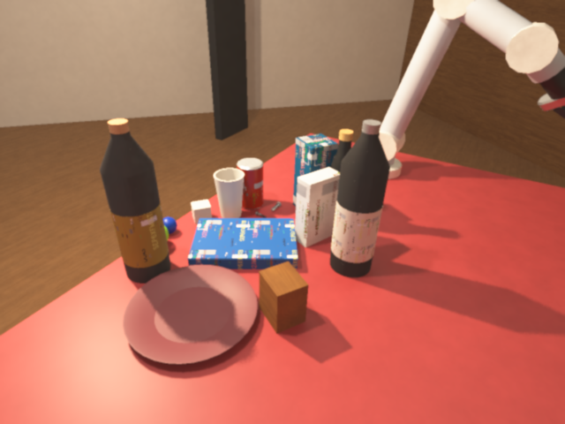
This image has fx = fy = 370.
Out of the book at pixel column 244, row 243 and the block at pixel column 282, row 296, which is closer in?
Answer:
The block
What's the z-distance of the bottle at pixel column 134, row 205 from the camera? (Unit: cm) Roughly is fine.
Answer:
64 centimetres
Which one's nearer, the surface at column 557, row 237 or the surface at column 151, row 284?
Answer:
The surface at column 151, row 284
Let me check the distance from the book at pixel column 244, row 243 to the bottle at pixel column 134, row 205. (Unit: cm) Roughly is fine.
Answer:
25 centimetres
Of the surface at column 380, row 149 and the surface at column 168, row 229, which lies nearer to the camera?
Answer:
The surface at column 380, row 149
